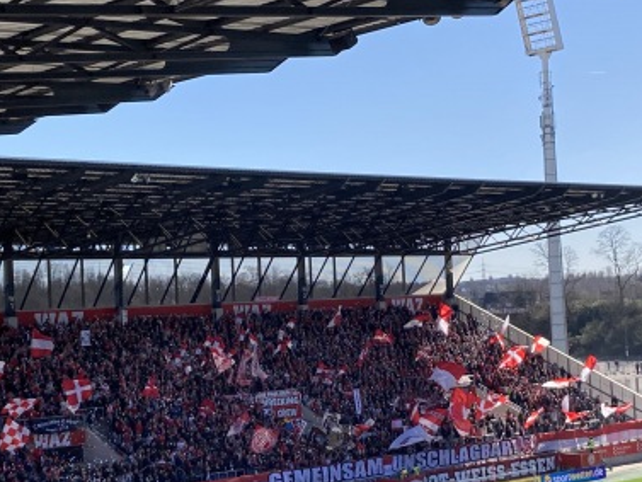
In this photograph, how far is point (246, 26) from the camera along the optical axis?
16498 millimetres

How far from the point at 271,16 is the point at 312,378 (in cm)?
3970

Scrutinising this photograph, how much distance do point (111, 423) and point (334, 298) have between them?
61.5 ft

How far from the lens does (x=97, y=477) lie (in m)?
40.5

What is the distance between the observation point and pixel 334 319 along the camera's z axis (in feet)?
186

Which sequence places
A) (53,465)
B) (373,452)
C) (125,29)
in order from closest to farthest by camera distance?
(125,29)
(53,465)
(373,452)

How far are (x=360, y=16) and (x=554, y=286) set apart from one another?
58.7 metres

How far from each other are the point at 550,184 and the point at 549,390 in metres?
13.8

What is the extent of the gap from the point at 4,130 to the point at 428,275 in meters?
43.7

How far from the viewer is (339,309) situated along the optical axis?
57.1 m

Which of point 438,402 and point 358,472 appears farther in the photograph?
point 438,402

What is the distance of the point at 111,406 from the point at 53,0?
31686mm

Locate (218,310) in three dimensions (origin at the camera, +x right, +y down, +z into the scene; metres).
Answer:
(-4.67, 3.19, 55.47)

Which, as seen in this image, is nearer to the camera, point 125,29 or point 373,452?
point 125,29

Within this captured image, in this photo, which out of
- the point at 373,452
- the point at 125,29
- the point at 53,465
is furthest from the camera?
the point at 373,452

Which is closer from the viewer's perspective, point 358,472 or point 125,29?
point 125,29

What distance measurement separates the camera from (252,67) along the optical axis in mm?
17801

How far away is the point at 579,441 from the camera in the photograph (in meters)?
53.6

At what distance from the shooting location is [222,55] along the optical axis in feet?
53.7

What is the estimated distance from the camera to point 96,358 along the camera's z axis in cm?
4794

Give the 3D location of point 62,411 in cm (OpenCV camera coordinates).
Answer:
(-938, 618, 4400)

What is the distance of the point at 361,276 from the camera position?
62.1m

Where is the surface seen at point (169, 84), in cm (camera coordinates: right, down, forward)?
(-239, -247, 1923)
